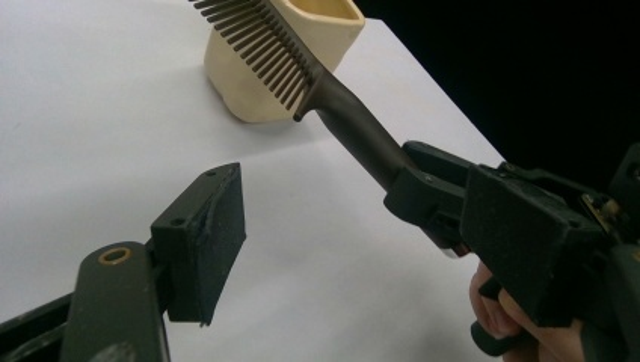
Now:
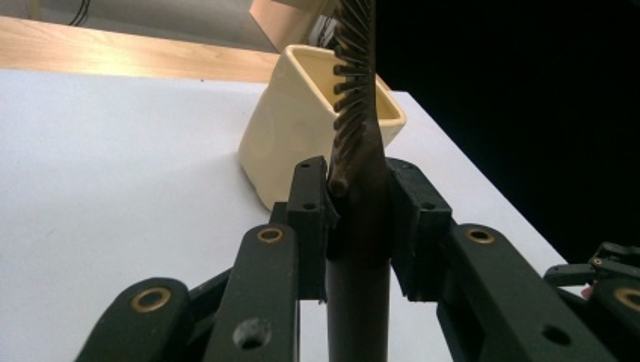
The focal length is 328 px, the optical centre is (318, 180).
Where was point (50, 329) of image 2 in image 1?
[30, 206]
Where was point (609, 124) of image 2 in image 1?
[578, 57]
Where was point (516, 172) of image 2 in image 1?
[489, 109]
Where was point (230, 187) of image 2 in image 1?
[197, 96]
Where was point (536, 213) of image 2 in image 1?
[505, 148]
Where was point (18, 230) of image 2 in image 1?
out of view
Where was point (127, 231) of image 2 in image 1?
[95, 129]
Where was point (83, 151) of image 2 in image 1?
[40, 54]
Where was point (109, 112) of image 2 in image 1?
[63, 17]
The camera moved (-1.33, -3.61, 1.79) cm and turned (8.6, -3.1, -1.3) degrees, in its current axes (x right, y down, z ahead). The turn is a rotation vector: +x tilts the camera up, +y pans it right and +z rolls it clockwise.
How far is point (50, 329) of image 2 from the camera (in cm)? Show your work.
Same point in image 1: (30, 206)
Lens distortion: small
Corrected for the turn = (30, 206) rotated by (-8.6, 3.1, 1.3) degrees = (53, 248)
Shift in y = 248 - 329 = -81 px
Pixels from centre = 248 - 180 = 68 px
Depth = (focal length · move down - pixels from centre · move ahead) / shift = (328 · (-3.61) - 68 · 1.79) / (-81) = (-1184.08 - 121.72) / (-81) = -1305.8 / (-81) = 16.1 cm
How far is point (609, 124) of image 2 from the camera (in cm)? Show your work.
Same point in image 1: (578, 57)
Lens distortion: small
Corrected for the turn = (578, 57) rotated by (-8.6, 3.1, 1.3) degrees = (598, 112)
Shift in y = 112 - 124 = -12 px
Pixels from centre = 112 - 180 = -68 px
Depth = (focal length · move down - pixels from centre · move ahead) / shift = (328 · (-3.61) - (-68) · 1.79) / (-12) = (-1184.08 - (-121.72)) / (-12) = -1062.36 / (-12) = 88.5 cm
